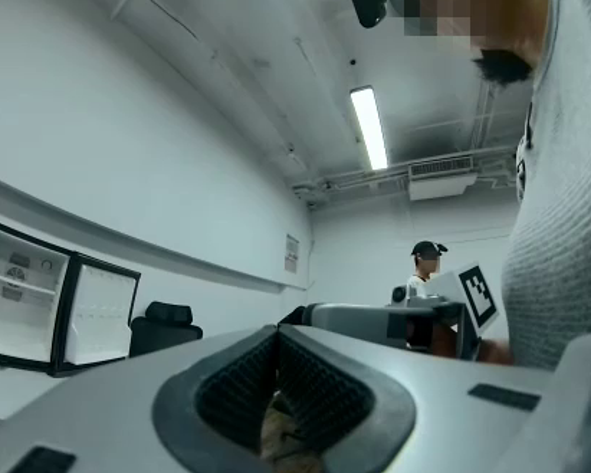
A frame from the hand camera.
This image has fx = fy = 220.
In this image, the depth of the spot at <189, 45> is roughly 1.383 m.
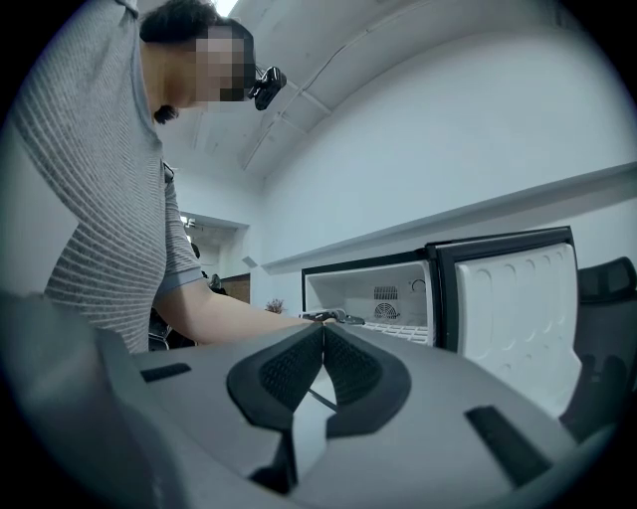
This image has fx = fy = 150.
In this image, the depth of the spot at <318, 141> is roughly 1.503 m.
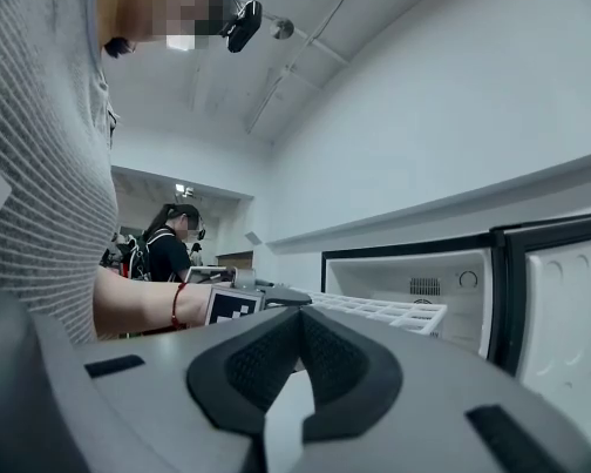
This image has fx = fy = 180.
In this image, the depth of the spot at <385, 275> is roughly 0.549 m.
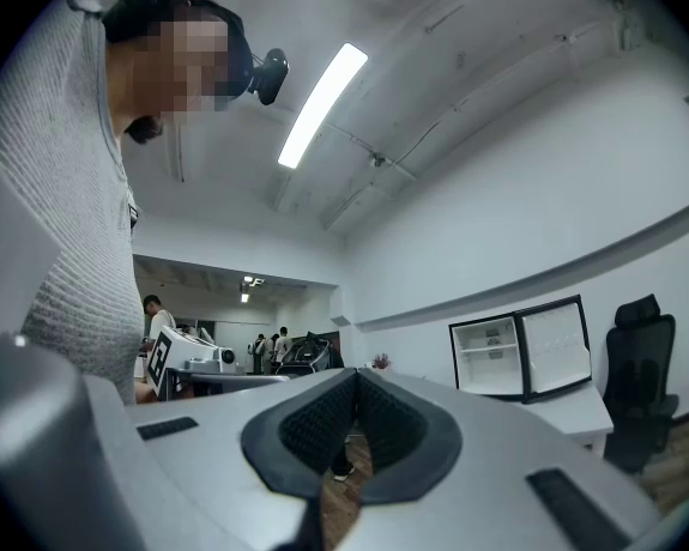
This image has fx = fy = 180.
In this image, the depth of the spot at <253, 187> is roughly 2.461 m.
